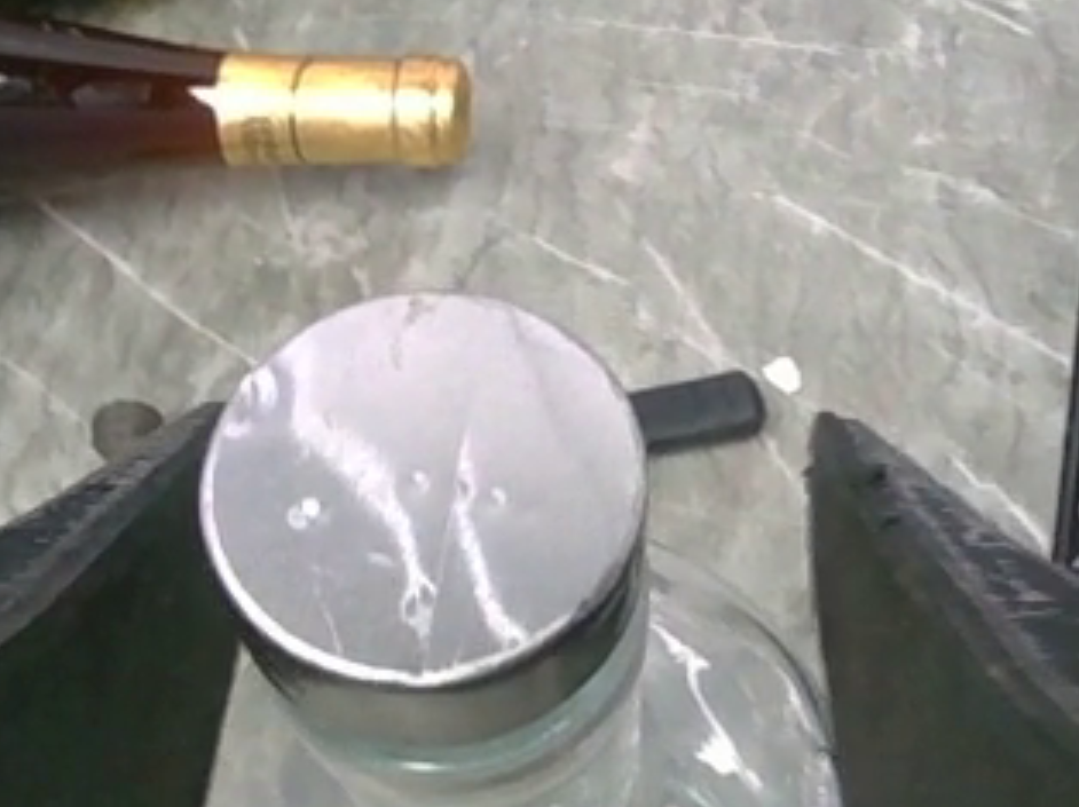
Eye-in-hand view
Is the breadth of the silver cap at x=420, y=465 smaller than 0.08 meters?
1) No 2) Yes

2)

Any idea how far the gold cap at x=310, y=108 is from the silver cap at x=420, y=465?
1) 0.285 meters 2) 0.591 meters

1)

What distance is the silver cap at x=420, y=465 from the camera at?
1) 0.107 meters 2) 0.170 meters

1)

